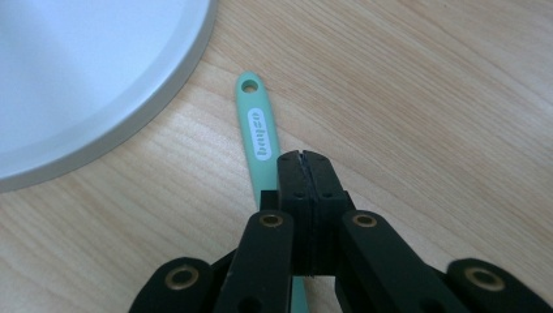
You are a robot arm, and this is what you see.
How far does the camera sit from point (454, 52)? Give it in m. ~0.146 metres
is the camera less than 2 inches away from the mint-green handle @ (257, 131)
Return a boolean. false
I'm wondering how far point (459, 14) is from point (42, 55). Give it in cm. ~21.2 centimetres
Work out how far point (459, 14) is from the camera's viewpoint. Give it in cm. ~15.4 centimetres
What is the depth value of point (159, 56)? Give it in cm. ~13.0 centimetres
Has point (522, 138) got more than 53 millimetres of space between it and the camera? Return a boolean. true
